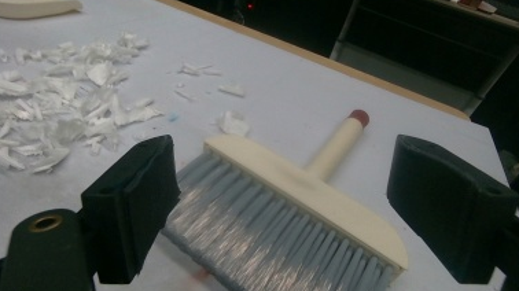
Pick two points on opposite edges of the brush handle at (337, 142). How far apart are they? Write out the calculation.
Physical size ≈ 2.1 cm
Edge pixels: (331, 137), (348, 152)
Apparent size = √((348 − 331)² + (152 − 137)²) = 23 px
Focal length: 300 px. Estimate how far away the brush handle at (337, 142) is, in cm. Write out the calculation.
Distance = focal length × physical size / apparent size = 300 × 2.1 / 23 = 27.4 cm
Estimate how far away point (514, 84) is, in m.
1.445
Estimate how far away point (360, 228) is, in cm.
19.4
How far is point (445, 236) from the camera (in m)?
0.075
